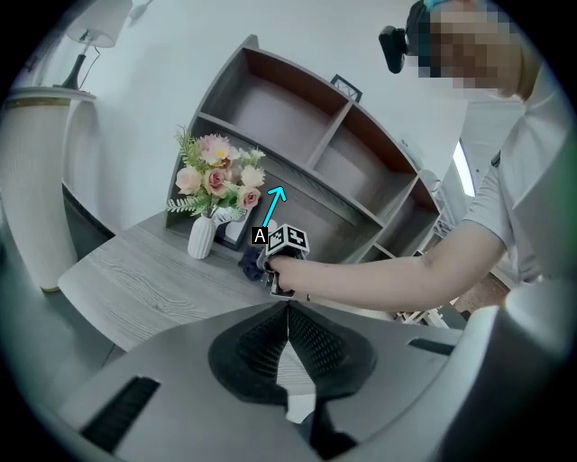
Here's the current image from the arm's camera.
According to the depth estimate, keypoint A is 0.44 meters from the camera.
